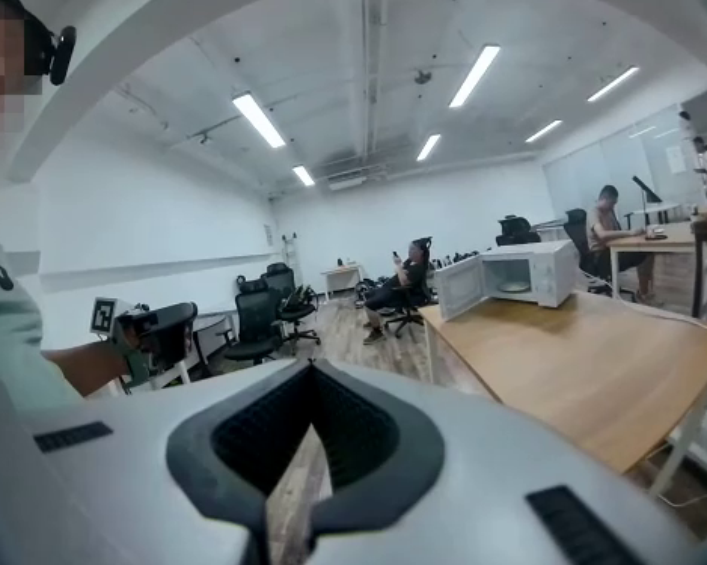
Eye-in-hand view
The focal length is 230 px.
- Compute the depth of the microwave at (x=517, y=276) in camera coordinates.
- 127.4 cm.
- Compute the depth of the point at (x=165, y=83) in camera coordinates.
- 130.8 cm.
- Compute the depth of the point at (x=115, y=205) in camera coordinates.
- 146.7 cm.
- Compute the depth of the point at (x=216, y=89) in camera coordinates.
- 173.1 cm.
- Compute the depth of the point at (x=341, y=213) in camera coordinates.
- 597.6 cm.
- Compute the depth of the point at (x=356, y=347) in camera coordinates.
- 279.0 cm.
